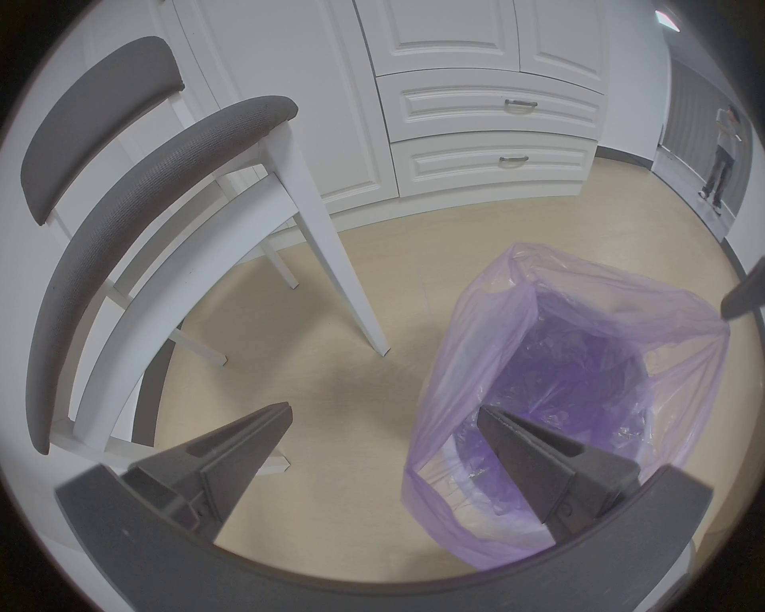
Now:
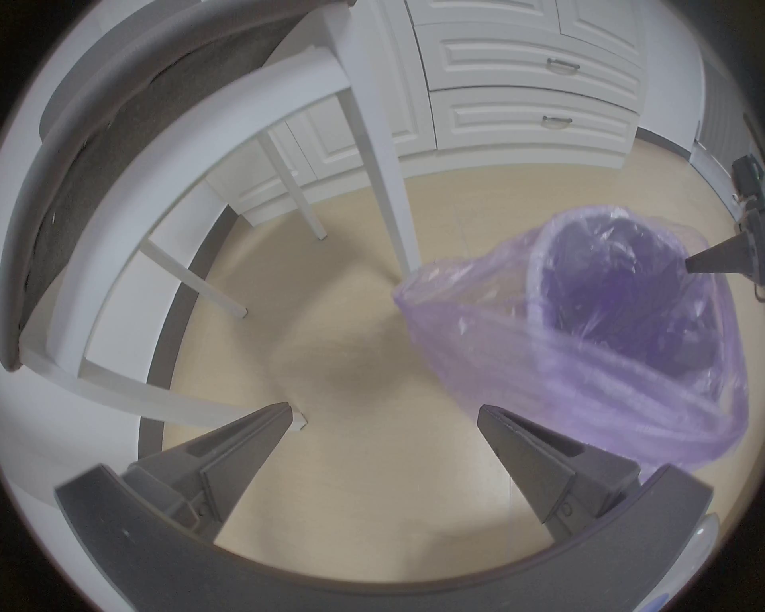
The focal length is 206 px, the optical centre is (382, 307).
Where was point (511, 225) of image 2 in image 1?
[467, 270]
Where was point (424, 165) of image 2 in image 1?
[387, 211]
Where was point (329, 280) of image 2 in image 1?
[301, 331]
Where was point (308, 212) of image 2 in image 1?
[277, 260]
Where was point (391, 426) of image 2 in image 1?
[365, 465]
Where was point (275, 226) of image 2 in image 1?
[249, 271]
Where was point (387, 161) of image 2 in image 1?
[338, 262]
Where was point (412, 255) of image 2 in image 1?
[370, 322]
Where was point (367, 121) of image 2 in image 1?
[316, 235]
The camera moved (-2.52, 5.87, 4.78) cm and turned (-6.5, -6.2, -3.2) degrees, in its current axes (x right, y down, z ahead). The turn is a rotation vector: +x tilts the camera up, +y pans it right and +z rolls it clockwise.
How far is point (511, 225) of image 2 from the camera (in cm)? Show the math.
In image 1: (467, 270)
Lens distortion: too large to triangulate
Depth ~ 43.0 cm
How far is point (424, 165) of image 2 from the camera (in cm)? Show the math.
In image 1: (387, 211)
Lens distortion: too large to triangulate
Depth ~ 58.8 cm
